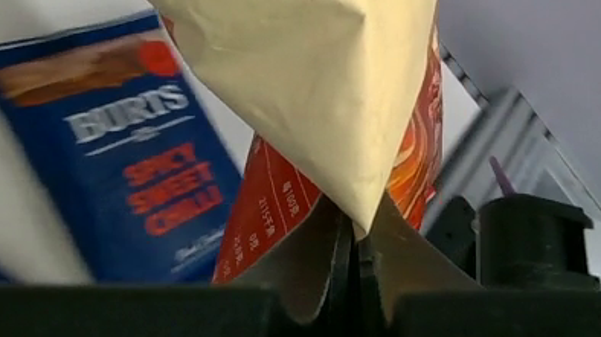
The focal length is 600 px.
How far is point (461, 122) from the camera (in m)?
0.65
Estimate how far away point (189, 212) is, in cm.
38.3
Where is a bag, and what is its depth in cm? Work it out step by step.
Position in the image: (138, 171)
Edges: (45, 187), (199, 106)
Size in the image = sqrt((199 - 45)^2 + (187 - 106)^2) = 174 px
Real size: about 11.2 cm
Depth = focal length * real size / size in the image = 600 * 11.2 / 174 = 38.6 cm
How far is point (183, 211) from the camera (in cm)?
38.1
